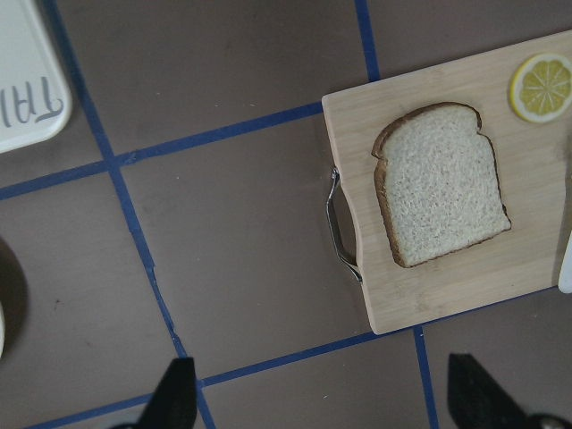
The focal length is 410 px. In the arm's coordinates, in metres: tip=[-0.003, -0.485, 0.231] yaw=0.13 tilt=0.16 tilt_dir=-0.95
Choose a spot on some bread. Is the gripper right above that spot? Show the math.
Bread: pixel (435, 179)
Going straight down, the gripper lands at: (282, 220)
Gap right in the picture ≈ 0.134 m
Gap up in the picture ≈ 0.039 m
Picture right, in the arm's axes = (cos(yaw), sin(yaw)) = (cos(0.13), sin(0.13)) = (0.992, 0.130)
Picture up, in the arm's axes = (-sin(yaw), cos(yaw)) = (-0.130, 0.992)
Move = gap right × picture right + gap up × picture up = 0.134 × (0.992, 0.130) + 0.039 × (-0.130, 0.992) = (0.128, 0.056) m
New position = tip + move = (-0.003, -0.485) + (0.128, 0.056) = (0.125, -0.429) m
Distance to move = √(0.128² + 0.056²) = 0.140 m
Lined up (within 0.02 m)? 0.140 ≥ 0.02, so no
